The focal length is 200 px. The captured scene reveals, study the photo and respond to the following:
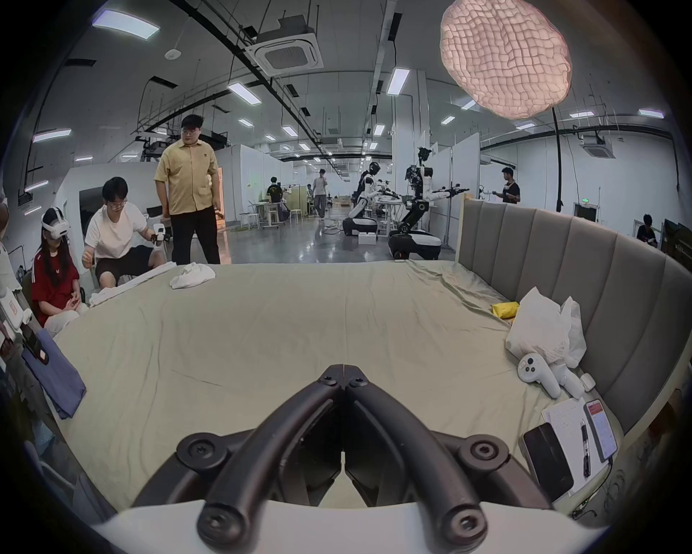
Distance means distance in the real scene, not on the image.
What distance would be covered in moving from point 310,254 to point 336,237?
1203 millimetres

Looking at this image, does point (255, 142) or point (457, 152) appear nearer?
point (457, 152)

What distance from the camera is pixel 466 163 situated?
2.245 m

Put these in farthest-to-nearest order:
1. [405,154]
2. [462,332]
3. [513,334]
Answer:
[405,154] > [462,332] > [513,334]

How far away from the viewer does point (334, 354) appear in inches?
17.17

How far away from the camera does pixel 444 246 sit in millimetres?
3287

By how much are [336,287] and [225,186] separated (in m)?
7.169

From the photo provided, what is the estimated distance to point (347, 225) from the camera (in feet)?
13.296

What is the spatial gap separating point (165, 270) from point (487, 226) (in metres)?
1.787

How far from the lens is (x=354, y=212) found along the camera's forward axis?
13.553 ft

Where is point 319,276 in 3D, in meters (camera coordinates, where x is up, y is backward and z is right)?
(0.005, -0.873, -0.113)

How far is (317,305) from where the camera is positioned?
640 mm

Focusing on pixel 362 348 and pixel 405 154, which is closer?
pixel 362 348

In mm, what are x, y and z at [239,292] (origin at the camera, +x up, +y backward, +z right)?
(-59, -718, -410)

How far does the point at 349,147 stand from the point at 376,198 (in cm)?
387.2

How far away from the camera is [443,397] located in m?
0.310

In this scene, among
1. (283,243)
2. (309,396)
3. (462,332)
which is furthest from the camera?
(283,243)

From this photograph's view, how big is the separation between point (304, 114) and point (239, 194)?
11.876 feet

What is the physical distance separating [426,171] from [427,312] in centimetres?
216.6

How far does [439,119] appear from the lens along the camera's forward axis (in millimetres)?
4961

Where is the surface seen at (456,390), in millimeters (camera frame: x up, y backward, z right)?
(-218, -320, 212)

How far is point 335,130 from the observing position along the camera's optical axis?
20.307 feet

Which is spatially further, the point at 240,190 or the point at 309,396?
the point at 240,190
